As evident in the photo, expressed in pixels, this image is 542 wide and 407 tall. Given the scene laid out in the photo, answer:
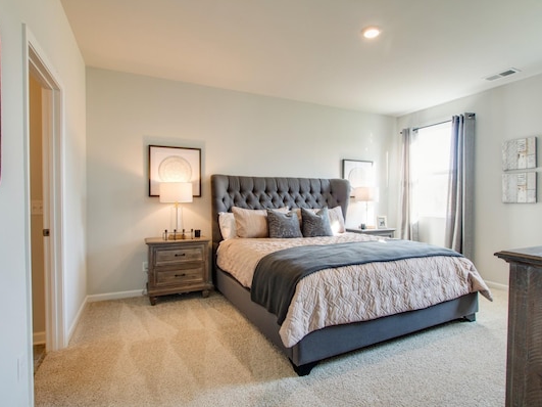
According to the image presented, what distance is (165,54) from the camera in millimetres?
3186

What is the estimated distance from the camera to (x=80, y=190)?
3178 mm

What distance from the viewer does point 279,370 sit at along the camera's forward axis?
2111mm

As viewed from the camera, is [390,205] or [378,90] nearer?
[378,90]

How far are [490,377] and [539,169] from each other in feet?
9.15

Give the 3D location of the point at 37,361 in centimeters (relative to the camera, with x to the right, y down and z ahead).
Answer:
(-170, 115, 226)

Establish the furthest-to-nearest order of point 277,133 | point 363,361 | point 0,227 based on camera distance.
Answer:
point 277,133
point 363,361
point 0,227

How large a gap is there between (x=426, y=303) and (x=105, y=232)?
3462mm

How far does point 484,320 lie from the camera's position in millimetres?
2914

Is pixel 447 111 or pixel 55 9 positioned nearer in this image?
pixel 55 9

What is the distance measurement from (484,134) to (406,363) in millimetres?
3447

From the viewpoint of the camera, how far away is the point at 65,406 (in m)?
1.79

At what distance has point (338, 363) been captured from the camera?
220 cm

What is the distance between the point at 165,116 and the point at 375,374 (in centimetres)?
355

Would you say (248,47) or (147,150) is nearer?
(248,47)

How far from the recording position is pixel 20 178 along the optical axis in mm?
1567

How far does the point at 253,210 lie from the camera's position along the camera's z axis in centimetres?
400

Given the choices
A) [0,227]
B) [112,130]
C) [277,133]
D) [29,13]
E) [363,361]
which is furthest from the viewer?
[277,133]

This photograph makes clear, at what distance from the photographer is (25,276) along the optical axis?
5.25 ft

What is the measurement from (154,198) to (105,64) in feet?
5.28

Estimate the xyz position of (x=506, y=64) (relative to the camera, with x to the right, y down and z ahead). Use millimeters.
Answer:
(2620, -1535, 3243)

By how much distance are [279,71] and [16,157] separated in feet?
9.11

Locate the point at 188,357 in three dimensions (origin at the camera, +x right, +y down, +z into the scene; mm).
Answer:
(-619, 1157, 2300)
